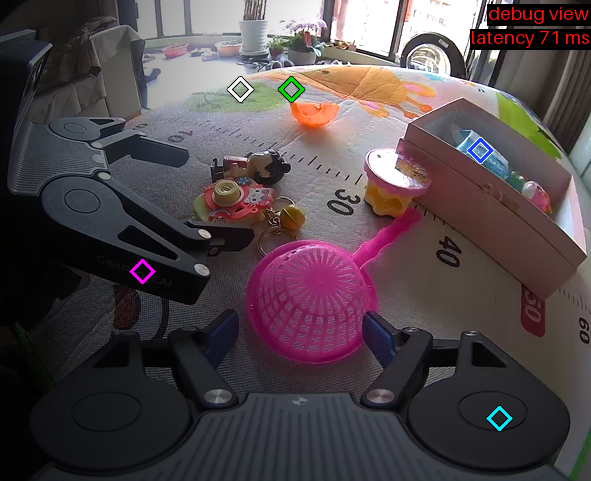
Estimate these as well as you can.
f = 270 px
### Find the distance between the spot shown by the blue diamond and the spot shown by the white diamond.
Approximately 0.356 m.

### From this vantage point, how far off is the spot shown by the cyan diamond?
Roughly 0.040 m from the viewpoint.

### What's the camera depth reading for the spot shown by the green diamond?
Around 0.377 m.

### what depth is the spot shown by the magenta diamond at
The spot shown by the magenta diamond sits about 0.092 m away.

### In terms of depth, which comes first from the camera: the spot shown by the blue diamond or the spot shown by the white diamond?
The spot shown by the blue diamond is nearer.

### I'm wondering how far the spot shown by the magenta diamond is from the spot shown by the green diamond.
approx 0.385 m

